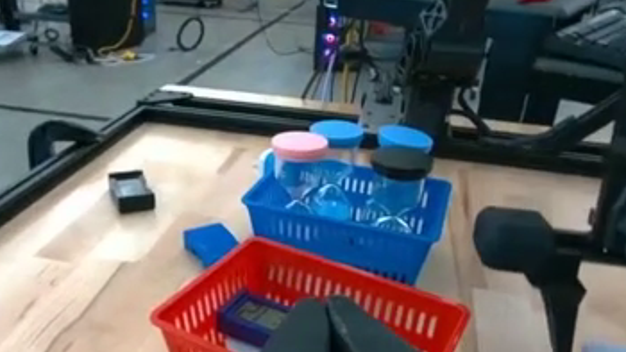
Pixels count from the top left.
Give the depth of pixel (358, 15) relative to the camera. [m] From where the picture was taken, pixel (358, 15) is about 1.105 meters away.
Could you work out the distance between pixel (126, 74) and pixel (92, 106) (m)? The distance from pixel (126, 74) to pixel (92, 106) is 0.707 meters.
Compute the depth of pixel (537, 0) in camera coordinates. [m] In this image, the depth of pixel (537, 0) is roughly 1.015 meters.
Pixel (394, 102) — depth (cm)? The range from the camera to pixel (394, 102) is 82.3 centimeters.
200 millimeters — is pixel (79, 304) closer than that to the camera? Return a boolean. False
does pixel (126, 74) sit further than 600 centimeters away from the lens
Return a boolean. False
